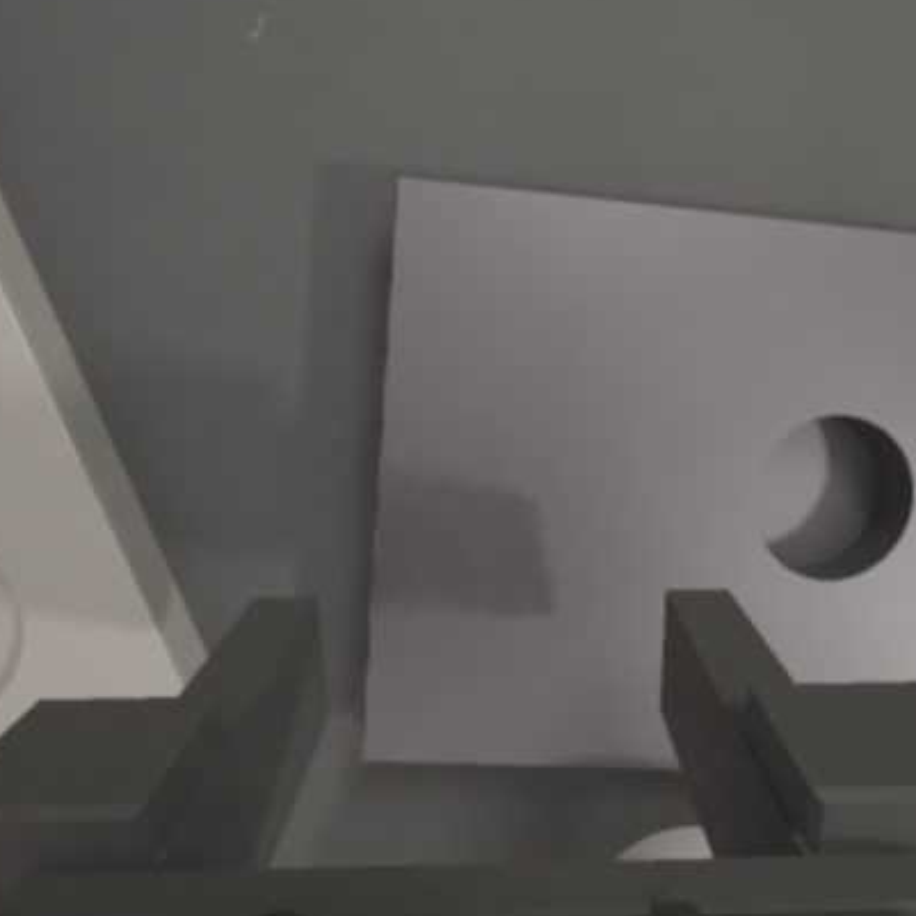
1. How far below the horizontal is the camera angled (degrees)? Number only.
85
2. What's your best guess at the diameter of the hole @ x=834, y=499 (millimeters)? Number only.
37
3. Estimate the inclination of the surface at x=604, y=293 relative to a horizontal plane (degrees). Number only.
0
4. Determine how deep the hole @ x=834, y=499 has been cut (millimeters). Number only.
13
